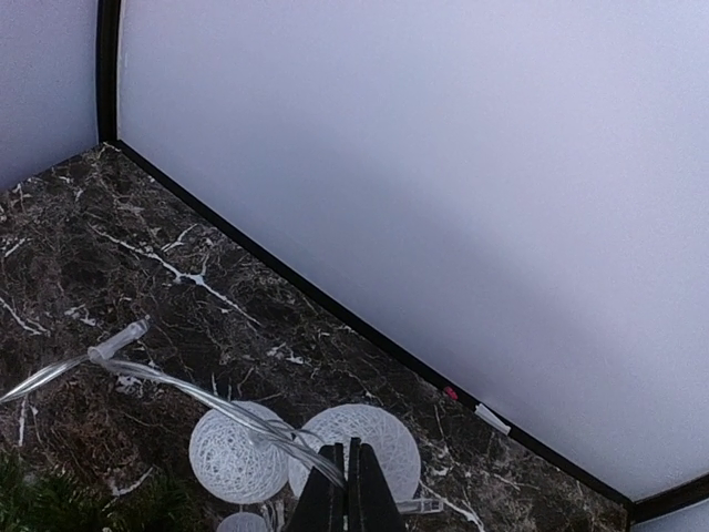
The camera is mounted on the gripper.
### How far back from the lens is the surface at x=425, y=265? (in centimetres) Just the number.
42.8

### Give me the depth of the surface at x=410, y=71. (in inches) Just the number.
12.6

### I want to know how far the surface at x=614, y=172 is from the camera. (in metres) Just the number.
0.271

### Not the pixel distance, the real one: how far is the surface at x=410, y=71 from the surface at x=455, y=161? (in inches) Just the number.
3.8

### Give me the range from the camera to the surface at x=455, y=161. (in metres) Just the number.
0.347

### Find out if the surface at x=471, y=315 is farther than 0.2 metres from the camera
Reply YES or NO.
YES.

